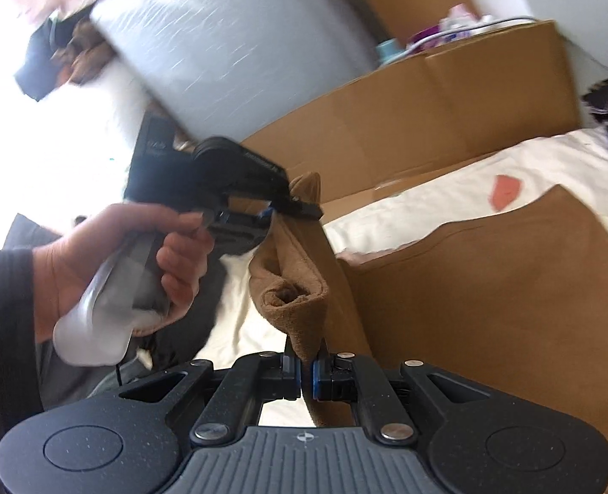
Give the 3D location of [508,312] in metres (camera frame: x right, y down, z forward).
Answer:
(0.214, 0.065, 0.278)

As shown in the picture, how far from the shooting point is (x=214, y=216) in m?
0.251

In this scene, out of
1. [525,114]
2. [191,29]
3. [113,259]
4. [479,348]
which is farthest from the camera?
[191,29]

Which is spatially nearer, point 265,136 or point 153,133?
point 153,133

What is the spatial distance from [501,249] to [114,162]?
83.6cm

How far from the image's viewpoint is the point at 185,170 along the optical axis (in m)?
0.235

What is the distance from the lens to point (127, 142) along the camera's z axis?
65.7 cm

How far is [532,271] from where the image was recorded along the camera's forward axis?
28.8 centimetres

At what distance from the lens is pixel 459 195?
470mm

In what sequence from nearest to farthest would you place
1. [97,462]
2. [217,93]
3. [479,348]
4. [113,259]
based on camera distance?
1. [97,462]
2. [113,259]
3. [479,348]
4. [217,93]

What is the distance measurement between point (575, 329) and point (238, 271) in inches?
22.99

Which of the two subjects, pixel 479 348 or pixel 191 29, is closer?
pixel 479 348

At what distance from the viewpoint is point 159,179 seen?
9.16 inches

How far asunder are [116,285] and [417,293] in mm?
322

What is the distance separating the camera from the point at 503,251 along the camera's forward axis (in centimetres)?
32.7

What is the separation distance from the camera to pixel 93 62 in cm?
58.5

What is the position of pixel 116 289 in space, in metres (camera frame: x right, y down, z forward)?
(-0.132, 0.028, 0.194)

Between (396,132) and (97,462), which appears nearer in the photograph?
(97,462)

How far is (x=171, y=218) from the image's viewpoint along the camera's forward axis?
0.753 ft

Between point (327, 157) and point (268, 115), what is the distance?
164mm

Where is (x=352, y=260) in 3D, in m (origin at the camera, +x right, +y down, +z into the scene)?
(0.077, 0.021, 0.504)

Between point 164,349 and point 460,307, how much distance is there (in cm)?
52.5

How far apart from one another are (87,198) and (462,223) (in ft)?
2.971
